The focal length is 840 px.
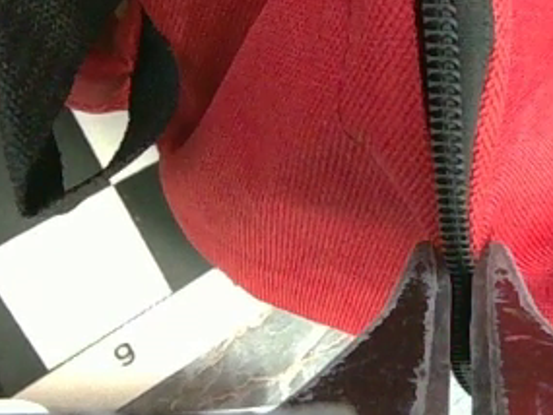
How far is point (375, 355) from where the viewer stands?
95 millimetres

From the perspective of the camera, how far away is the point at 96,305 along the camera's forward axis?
249mm

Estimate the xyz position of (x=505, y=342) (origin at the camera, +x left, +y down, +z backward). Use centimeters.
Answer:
(-2.6, 1.6, -9.4)

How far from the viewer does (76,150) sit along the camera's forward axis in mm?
240

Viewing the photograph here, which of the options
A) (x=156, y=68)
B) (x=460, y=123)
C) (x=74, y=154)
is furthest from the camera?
(x=74, y=154)

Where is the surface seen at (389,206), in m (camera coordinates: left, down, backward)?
(-0.020, 0.000, -0.146)

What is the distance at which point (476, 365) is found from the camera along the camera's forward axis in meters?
0.092

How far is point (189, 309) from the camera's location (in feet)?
0.857

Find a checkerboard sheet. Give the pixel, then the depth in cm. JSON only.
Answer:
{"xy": [57, 253], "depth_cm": 24.2}

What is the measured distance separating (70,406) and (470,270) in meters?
0.156

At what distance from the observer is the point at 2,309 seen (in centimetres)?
23.8

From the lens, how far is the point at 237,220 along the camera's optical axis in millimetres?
187

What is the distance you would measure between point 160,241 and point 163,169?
5.0 centimetres

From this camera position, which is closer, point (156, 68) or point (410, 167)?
point (410, 167)

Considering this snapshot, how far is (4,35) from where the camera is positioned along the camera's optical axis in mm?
159

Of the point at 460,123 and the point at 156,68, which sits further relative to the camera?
the point at 156,68

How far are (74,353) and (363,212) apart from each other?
0.402 feet

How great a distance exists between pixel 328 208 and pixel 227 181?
0.097ft
